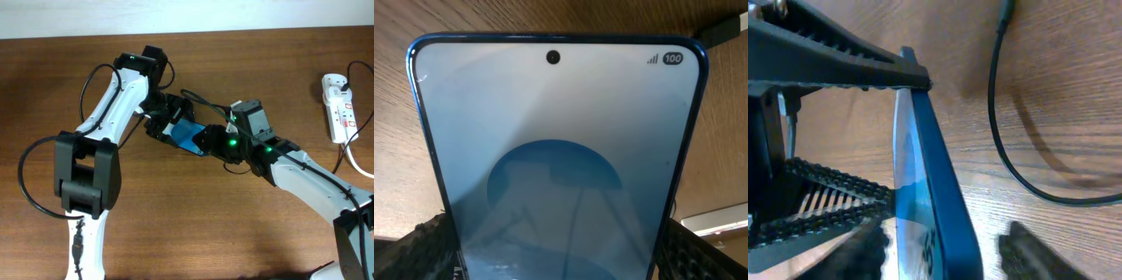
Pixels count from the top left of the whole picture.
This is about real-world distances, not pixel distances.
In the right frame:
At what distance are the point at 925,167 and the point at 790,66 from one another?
54 mm

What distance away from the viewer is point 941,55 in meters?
0.220

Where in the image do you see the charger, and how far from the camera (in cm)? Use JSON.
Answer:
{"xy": [1073, 201], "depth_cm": 13.6}

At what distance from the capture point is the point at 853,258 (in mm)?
68

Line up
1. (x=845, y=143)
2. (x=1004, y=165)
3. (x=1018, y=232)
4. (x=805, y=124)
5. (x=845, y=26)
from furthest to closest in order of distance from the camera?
(x=805, y=124)
(x=845, y=143)
(x=845, y=26)
(x=1004, y=165)
(x=1018, y=232)

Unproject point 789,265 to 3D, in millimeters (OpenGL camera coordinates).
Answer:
(-429, -372, -762)

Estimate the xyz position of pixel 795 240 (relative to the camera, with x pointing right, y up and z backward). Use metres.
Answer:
(-0.067, -0.048, -0.124)

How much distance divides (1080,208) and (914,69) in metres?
0.125

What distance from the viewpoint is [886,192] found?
0.155m

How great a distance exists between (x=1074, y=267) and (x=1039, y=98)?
108 millimetres

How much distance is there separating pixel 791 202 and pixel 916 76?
0.329ft

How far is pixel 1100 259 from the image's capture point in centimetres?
14.0

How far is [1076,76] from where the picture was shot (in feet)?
0.463

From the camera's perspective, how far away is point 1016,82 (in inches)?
6.69

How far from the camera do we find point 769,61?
0.076 metres

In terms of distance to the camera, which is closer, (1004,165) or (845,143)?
(1004,165)

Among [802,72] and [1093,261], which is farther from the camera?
[1093,261]

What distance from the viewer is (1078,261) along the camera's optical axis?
14.9cm
